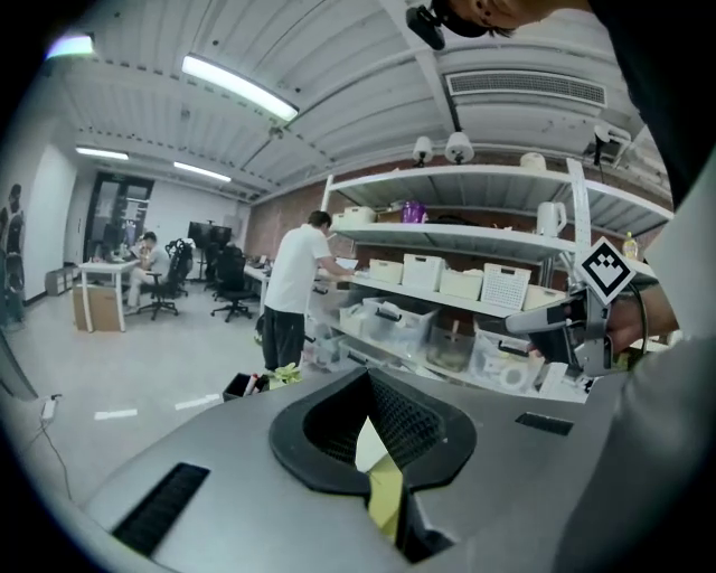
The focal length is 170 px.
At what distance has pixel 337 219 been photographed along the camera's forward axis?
5.188 ft

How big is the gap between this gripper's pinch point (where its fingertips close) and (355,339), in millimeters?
1393

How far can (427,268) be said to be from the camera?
1.022 m

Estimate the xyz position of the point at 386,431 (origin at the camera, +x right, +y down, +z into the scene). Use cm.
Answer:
(1.4, 8.7, 8.0)

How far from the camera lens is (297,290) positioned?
1068mm

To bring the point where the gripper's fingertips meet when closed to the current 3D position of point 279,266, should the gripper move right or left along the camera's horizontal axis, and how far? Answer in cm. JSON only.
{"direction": "left", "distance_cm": 57.7}

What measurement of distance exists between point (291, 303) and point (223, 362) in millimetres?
1122

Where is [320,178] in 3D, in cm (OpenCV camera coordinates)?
(-70.3, -178.2, 253.3)

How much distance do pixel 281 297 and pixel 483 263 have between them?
1.653 meters

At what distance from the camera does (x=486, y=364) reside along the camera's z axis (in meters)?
0.734

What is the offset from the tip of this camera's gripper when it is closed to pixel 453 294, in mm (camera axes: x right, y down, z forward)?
(533, 10, 819)

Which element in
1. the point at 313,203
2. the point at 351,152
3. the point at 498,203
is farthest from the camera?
the point at 313,203

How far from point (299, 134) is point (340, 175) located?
0.868 m

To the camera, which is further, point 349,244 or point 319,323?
point 349,244

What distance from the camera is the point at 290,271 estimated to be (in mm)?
1053

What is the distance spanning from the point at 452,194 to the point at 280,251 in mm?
1437

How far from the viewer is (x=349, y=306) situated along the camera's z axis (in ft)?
4.752

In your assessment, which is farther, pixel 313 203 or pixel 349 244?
pixel 313 203

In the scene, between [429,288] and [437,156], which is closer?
[429,288]

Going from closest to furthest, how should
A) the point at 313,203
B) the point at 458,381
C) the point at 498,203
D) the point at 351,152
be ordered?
the point at 458,381
the point at 498,203
the point at 351,152
the point at 313,203

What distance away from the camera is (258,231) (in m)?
3.879

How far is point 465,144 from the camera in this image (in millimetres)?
860

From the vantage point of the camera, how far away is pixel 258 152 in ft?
7.453

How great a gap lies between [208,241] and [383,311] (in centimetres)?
495.9

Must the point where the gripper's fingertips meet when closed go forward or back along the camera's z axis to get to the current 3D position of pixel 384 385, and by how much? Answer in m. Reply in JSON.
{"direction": "back", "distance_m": 0.024}

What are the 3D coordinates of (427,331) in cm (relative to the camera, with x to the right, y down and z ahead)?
(42.3, 30.8, 102.8)

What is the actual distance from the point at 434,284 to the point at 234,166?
4.378 meters
